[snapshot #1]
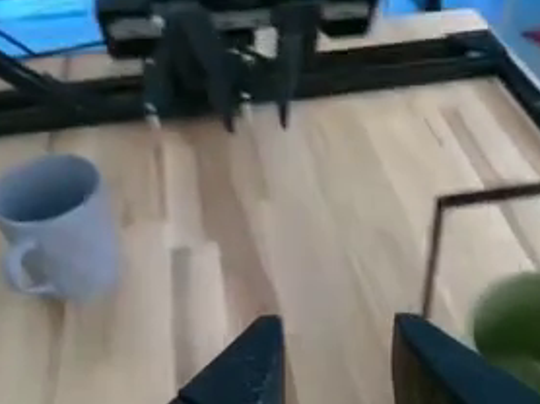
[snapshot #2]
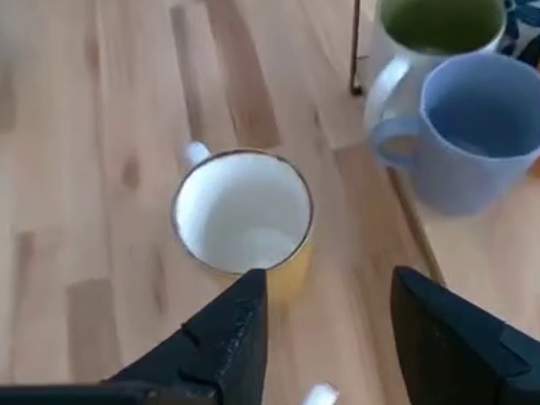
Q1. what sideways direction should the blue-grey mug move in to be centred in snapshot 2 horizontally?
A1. Left.

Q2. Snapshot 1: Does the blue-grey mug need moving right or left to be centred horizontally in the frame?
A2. Right.

